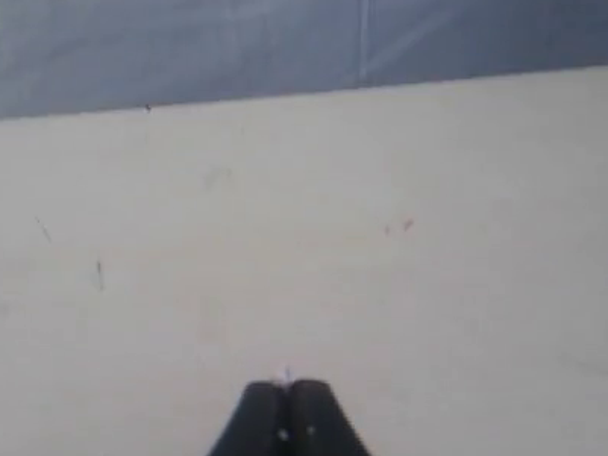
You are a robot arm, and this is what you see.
the point at (294,399) or the point at (529,152) in front: point at (294,399)
distance the point at (529,152) to the point at (237,164) (centimetres): 22.0
the point at (382,444) depth from viewpoint (centimetres): 37.3
the point at (179,28) observed depth (centimetres): 74.4
camera range to the point at (237,164) (centimetres): 56.8
depth to the point at (6,265) (centimetres): 48.4
camera range to the point at (601,164) (centimetres): 55.3
the point at (601,164) to the point at (294,399) dist (centimetres): 50.0
